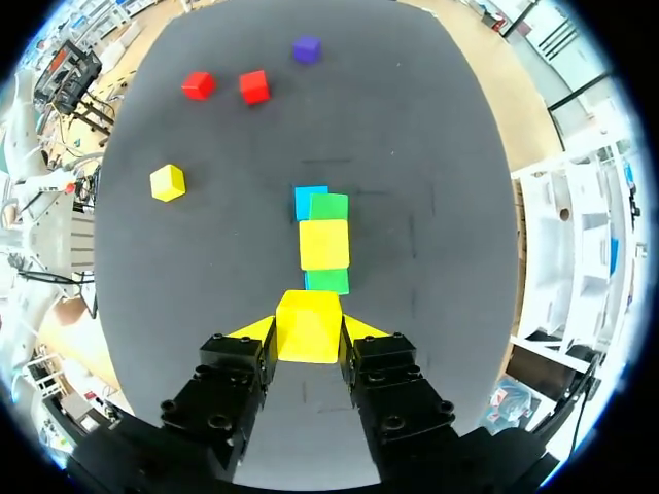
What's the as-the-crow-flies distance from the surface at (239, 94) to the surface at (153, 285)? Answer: About 26.8 cm
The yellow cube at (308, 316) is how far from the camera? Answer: About 9.5 cm
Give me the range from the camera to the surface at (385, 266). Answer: About 22.2 cm
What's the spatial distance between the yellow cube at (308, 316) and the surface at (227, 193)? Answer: About 17.7 cm
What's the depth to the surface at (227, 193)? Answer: About 22.0 cm
